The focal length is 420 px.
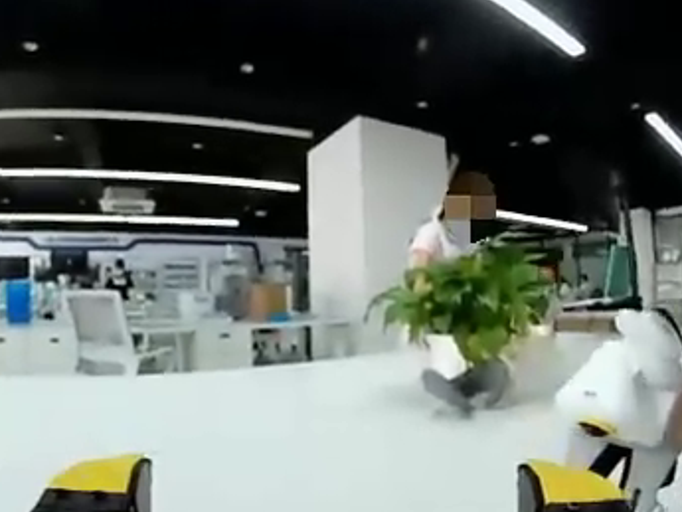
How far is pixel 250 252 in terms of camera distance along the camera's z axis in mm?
5134

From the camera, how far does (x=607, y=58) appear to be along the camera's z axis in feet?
7.318

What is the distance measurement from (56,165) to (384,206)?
3625 mm

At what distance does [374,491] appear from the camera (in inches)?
16.62

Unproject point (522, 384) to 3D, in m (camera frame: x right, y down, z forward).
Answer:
(0.397, 0.280, 0.823)

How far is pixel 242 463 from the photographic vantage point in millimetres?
505

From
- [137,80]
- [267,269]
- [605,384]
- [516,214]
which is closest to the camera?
[605,384]

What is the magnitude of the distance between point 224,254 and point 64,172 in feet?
7.396

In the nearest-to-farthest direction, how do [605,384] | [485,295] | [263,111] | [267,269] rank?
[605,384] → [485,295] → [263,111] → [267,269]

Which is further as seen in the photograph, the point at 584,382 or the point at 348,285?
the point at 348,285

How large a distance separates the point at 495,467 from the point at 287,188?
4.766 meters

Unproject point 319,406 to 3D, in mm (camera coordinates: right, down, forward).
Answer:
(-43, 300, 798)

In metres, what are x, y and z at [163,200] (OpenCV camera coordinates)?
(-2.276, -0.707, 4.986)

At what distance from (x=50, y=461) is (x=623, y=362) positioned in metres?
0.644

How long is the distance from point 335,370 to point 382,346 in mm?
1777

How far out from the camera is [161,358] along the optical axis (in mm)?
2895

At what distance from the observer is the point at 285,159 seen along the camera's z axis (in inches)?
180.26

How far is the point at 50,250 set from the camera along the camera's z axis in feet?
14.298

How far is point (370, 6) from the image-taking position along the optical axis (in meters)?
2.160

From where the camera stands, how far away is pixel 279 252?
514.1 centimetres

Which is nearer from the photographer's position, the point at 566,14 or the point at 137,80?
the point at 566,14

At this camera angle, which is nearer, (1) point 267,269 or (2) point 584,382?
(2) point 584,382

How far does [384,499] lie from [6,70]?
131.44 inches
